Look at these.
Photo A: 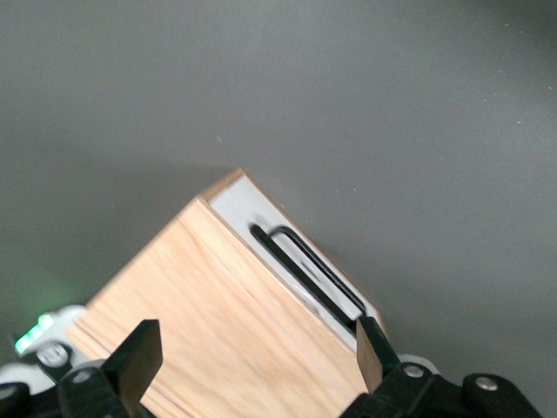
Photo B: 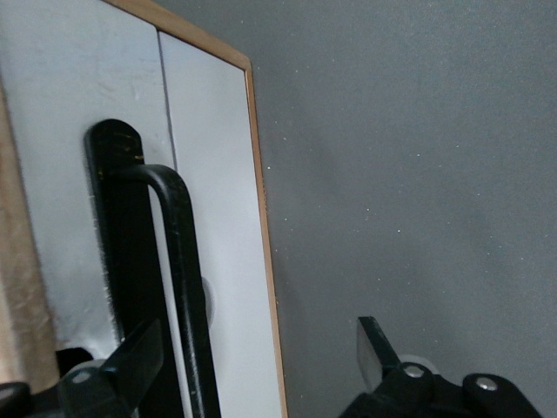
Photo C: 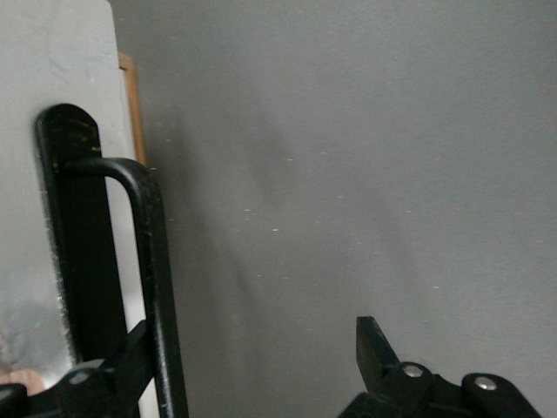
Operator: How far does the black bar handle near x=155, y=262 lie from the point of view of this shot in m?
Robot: ~0.126 metres
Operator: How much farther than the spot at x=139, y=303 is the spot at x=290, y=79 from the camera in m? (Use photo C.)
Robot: ~0.082 metres
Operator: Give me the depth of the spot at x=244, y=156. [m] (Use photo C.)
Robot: ~0.279 metres
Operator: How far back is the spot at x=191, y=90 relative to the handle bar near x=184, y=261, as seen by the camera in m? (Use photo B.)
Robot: ~0.062 metres
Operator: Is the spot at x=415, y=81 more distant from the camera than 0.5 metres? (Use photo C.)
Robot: no
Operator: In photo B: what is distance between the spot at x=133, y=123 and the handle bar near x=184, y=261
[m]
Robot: ~0.072 metres
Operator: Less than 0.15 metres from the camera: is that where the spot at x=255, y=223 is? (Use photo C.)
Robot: no
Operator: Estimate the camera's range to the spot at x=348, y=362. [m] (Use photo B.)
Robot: ~0.297 metres
